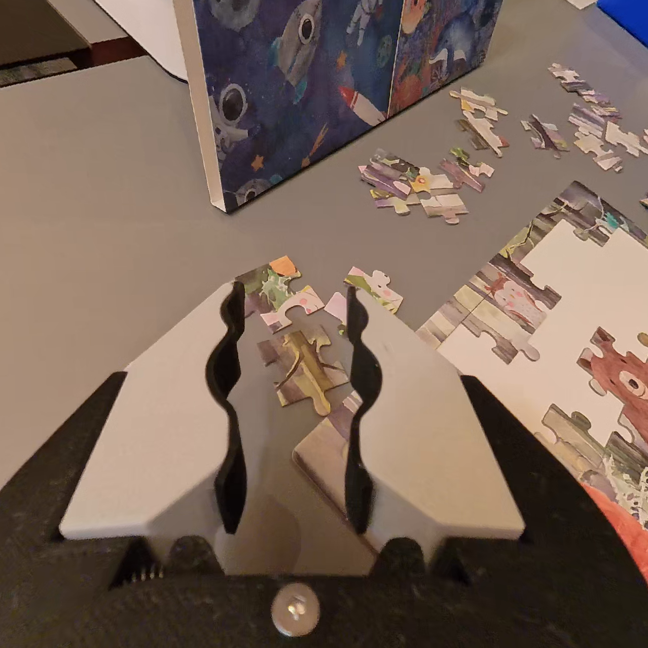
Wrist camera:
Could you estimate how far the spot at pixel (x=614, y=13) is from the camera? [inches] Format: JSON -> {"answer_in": 20.1}
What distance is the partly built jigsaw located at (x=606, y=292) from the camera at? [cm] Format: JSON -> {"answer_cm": 26.5}
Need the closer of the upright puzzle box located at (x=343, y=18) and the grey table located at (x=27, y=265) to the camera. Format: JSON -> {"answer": "grey table"}
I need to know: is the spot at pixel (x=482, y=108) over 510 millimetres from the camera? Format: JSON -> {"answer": false}
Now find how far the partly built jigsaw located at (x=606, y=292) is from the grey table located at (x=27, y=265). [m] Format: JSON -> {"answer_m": 0.319}
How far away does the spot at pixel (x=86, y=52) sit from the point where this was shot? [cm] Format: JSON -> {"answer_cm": 24.9}
